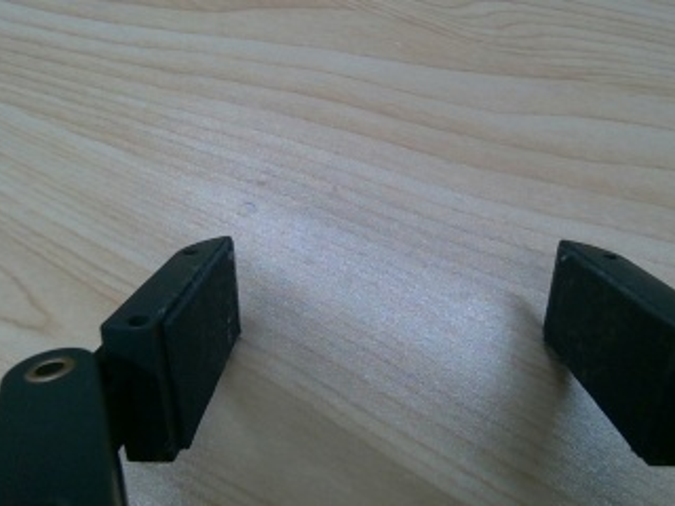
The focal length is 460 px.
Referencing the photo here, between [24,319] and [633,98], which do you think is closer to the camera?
[24,319]

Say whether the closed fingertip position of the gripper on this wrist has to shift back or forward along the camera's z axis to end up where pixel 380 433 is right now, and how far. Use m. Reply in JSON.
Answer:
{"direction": "back", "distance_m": 0.018}

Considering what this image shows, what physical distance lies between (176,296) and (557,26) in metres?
0.152

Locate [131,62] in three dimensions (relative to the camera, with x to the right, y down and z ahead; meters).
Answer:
(-0.065, -0.060, 0.147)

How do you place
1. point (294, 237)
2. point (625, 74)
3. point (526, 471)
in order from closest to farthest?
point (526, 471) < point (294, 237) < point (625, 74)

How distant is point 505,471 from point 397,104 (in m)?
0.100

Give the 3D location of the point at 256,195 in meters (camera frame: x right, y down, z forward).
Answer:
(-0.021, -0.015, 0.122)

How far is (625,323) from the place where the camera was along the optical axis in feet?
0.215

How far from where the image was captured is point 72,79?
14.4 cm

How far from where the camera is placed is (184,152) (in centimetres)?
12.9

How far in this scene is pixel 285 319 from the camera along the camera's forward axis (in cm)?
10.6

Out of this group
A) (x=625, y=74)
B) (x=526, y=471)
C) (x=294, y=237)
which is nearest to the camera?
(x=526, y=471)

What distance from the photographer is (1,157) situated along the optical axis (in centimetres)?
13.1

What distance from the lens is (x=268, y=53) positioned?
147mm

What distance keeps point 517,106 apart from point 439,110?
0.077 feet

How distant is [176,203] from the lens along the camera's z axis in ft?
0.398

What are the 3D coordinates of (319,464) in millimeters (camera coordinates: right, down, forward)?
(-3, 42, 91)

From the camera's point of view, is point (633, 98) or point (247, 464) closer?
point (247, 464)

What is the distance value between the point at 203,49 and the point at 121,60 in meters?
0.026

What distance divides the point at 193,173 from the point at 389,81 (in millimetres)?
65

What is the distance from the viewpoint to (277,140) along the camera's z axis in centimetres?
13.0

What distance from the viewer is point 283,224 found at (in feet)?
0.384

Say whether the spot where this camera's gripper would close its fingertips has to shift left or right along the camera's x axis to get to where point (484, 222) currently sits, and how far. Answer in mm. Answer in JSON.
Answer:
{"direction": "right", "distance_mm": 24}

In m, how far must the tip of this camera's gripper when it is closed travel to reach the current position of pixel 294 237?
0.026

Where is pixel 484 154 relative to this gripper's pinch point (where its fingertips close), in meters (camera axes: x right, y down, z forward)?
(0.027, -0.034, 0.013)

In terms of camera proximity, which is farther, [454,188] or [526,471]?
[454,188]

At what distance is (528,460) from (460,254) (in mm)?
47
